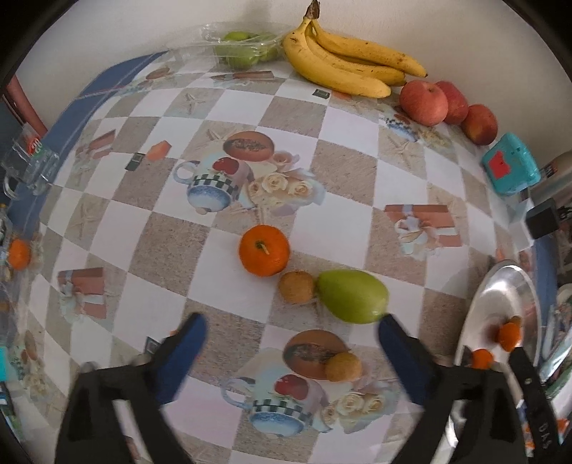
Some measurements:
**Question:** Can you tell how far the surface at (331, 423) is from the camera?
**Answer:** 5.5 in

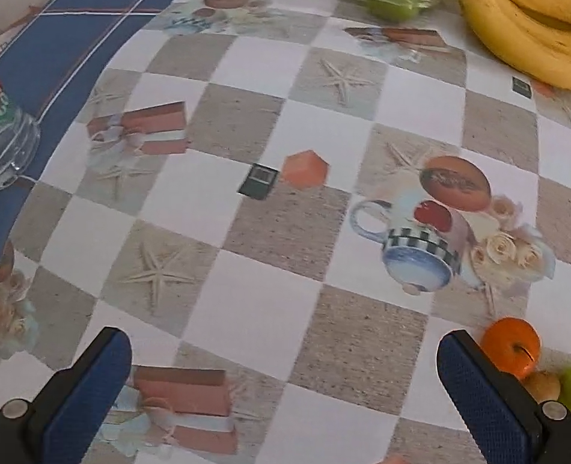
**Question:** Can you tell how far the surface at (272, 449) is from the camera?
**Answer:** 7.1 in

